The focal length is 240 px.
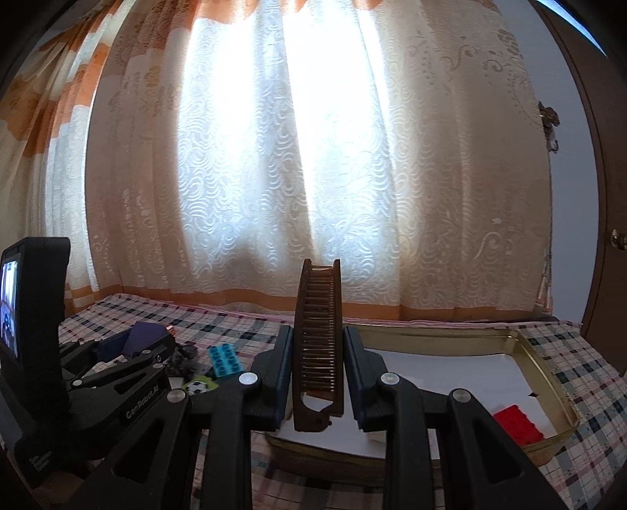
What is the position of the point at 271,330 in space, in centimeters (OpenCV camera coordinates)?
(-7.6, 10.4, 40.1)

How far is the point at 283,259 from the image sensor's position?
42.1cm

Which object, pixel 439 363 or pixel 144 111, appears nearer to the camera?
pixel 439 363

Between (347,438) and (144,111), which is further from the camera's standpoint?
(144,111)

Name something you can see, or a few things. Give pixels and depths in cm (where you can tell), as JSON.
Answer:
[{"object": "red brick", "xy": [517, 425]}, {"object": "brown comb", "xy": [319, 334], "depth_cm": 11.8}]

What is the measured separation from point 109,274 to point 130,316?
0.25 meters

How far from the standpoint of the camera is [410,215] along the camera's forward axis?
1.225 feet

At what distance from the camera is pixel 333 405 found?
0.309 ft

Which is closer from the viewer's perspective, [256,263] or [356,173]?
[356,173]

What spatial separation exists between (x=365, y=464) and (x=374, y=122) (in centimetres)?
41.8

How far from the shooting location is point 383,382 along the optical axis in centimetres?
7.4

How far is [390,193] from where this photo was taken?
35.1cm

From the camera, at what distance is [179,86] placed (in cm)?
34.2

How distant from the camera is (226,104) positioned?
14.43 inches

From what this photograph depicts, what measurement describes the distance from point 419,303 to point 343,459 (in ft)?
1.09

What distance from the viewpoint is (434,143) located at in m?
0.32

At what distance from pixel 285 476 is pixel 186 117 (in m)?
0.58

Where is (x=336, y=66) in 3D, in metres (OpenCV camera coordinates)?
(0.034, -0.348, 0.303)
